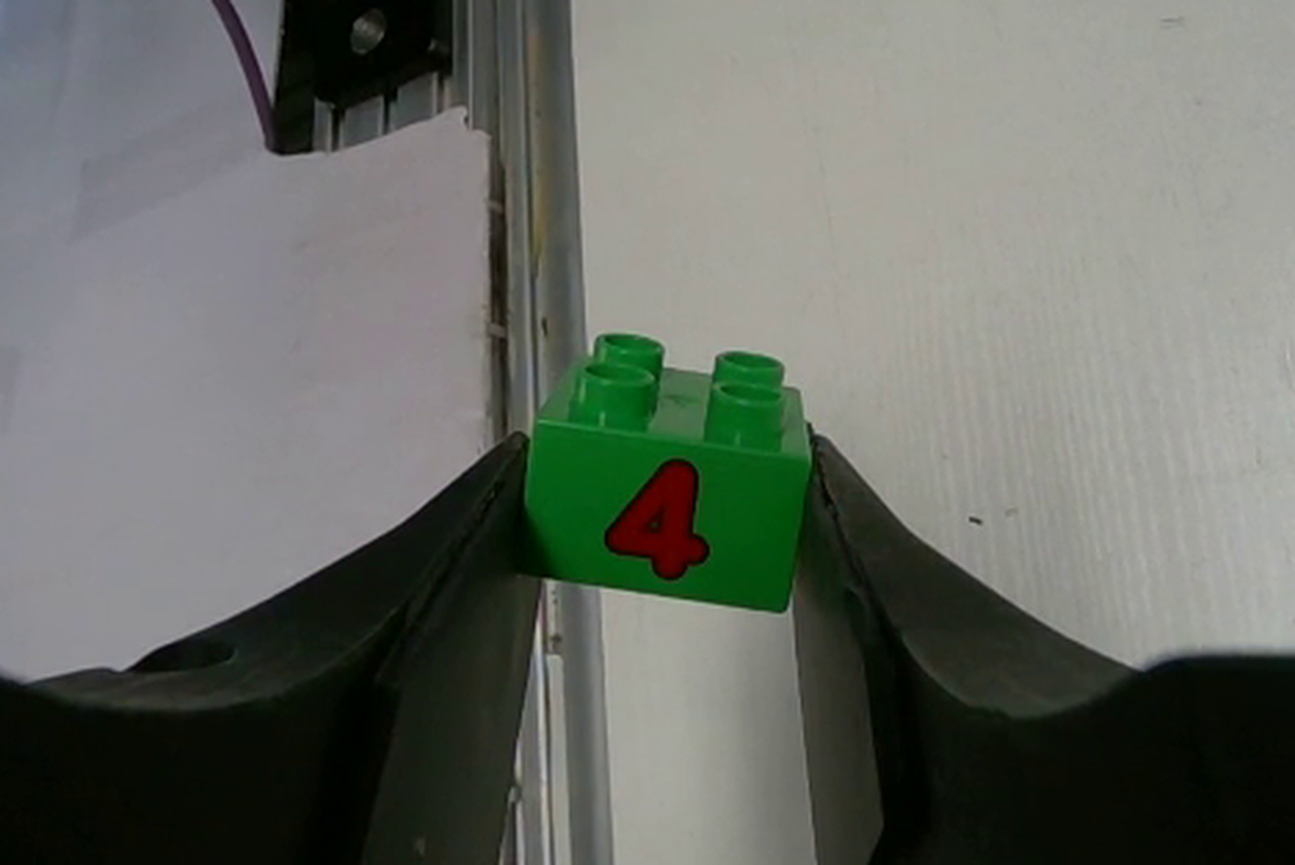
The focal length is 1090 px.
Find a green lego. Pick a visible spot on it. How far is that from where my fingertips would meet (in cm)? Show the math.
Where the fingertips would meet: at (670, 460), depth ≈ 14.9 cm
Green lego: at (666, 493), depth ≈ 12.3 cm
Forward = object depth − fingertip depth = 12.3 − 14.9 = -2.6 cm
Right of the fingertips ≈ 0.1 cm
Down from the fingertips ≈ 0.1 cm
Straight-line distance = √(forward² + right² + down²) = √((-2.6)² + 0.1² + 0.1²) = 2.6 cm
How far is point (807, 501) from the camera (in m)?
0.121
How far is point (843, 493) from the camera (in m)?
0.121
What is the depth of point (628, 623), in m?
0.342
